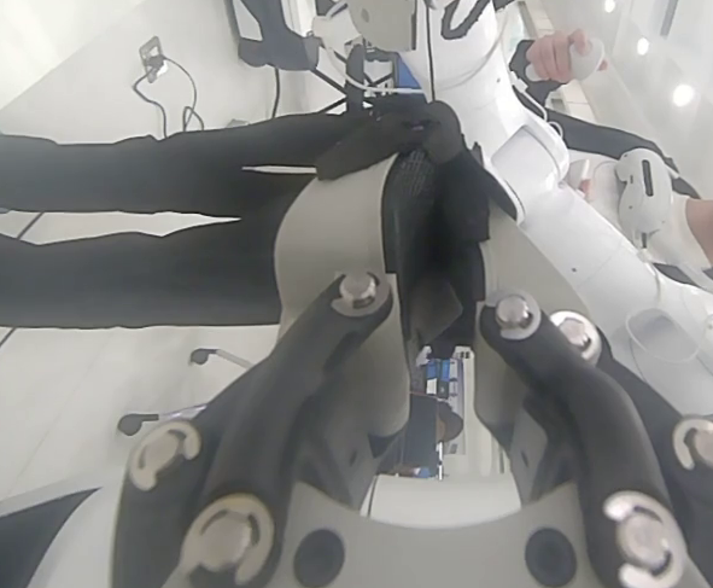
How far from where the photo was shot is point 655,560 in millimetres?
63

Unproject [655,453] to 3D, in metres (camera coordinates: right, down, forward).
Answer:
(0.042, 0.022, 0.076)

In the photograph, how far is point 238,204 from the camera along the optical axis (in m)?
1.034

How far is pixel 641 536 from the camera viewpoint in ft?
0.213

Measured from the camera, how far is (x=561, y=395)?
83 millimetres

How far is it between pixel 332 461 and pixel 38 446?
67.51 inches

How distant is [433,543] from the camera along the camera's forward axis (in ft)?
0.234

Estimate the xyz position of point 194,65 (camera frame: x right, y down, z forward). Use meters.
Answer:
(-0.609, -0.885, 2.051)

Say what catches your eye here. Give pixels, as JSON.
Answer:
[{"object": "tie", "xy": [396, 141]}]

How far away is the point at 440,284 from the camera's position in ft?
0.446

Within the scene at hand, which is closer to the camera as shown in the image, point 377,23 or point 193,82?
point 377,23

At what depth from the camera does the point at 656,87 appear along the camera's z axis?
5498 mm

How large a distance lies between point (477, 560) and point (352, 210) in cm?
7.5

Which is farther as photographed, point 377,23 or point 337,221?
point 377,23

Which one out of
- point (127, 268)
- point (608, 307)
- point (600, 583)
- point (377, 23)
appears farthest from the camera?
point (127, 268)

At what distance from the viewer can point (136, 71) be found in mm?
1711

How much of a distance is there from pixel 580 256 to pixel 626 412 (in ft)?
1.485

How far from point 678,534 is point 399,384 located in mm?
56
